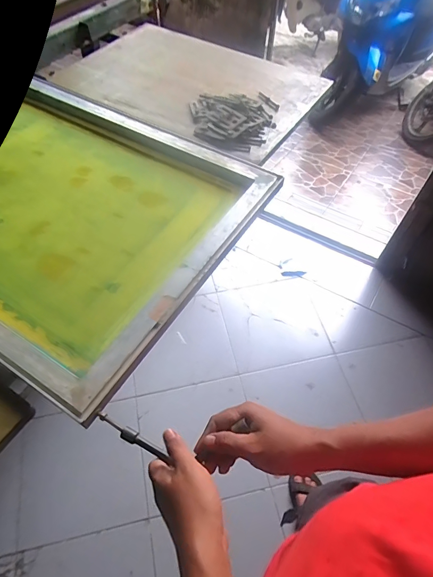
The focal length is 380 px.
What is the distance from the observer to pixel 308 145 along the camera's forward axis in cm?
245.8

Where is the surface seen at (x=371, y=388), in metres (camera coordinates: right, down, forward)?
(0.578, 0.372, 1.421)

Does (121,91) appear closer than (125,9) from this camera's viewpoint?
Yes

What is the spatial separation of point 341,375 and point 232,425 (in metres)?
1.160

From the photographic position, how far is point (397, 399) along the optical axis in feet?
4.532

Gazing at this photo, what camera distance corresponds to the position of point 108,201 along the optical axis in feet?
2.248

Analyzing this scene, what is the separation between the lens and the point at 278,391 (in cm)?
146.9

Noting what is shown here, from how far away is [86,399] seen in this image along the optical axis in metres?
0.459

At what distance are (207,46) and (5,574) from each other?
1.552 m

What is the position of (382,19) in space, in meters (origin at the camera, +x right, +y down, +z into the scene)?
(0.917, -1.488, 2.109)

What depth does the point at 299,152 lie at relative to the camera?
2.366 m

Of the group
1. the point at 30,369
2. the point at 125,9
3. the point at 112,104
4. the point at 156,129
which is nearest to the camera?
the point at 30,369

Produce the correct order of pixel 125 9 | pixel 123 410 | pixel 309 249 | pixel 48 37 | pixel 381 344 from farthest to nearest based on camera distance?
1. pixel 309 249
2. pixel 381 344
3. pixel 123 410
4. pixel 125 9
5. pixel 48 37

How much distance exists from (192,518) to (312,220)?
5.959ft

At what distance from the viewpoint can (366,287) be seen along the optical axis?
5.790 ft

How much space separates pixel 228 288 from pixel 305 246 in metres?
0.463

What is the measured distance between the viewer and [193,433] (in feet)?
4.579

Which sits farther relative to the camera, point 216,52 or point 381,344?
point 381,344

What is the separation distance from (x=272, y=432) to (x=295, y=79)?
875 mm

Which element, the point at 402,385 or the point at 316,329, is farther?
the point at 316,329

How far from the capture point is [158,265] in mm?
602

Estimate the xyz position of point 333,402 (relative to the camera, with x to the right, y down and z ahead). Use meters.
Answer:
(0.436, 0.424, 1.417)

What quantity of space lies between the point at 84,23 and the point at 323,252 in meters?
1.345
